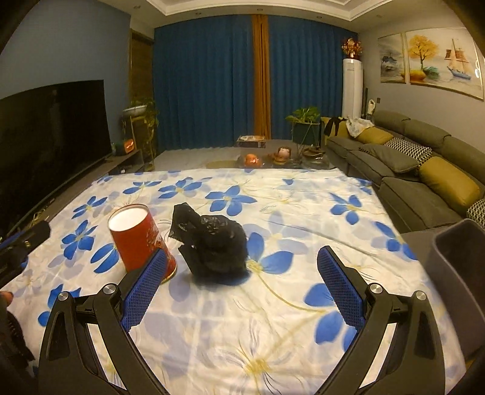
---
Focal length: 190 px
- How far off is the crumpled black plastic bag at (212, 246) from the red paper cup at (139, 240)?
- 7.7 cm
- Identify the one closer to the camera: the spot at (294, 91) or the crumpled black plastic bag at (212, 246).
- the crumpled black plastic bag at (212, 246)
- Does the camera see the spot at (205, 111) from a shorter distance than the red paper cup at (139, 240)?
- no
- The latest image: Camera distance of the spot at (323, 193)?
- 38.0 cm
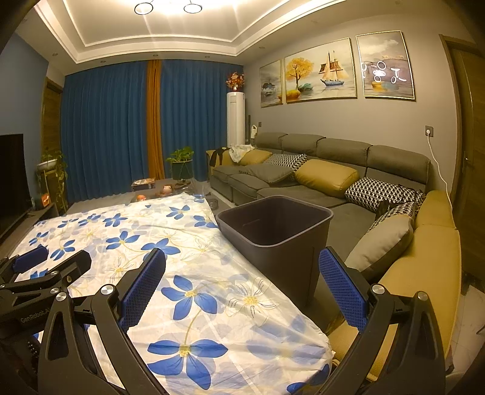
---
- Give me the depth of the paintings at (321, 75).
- 184.9 cm
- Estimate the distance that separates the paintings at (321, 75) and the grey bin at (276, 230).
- 226.5 cm
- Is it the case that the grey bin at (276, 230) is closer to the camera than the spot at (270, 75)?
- yes
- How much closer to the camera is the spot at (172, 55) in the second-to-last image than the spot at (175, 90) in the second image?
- 51.5 cm
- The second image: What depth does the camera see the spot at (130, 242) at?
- 43.0 cm
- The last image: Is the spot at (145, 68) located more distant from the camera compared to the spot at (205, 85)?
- no
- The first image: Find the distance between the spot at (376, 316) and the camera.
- 4.5 cm
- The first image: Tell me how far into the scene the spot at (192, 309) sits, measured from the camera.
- 17.1 cm
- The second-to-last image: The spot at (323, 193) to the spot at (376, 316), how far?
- 36.4 cm
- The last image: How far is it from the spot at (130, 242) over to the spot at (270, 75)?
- 324.9 cm
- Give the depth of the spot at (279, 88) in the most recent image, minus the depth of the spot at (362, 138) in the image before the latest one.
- 64.5 cm
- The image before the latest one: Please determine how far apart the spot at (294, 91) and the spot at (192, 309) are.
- 325.4 cm
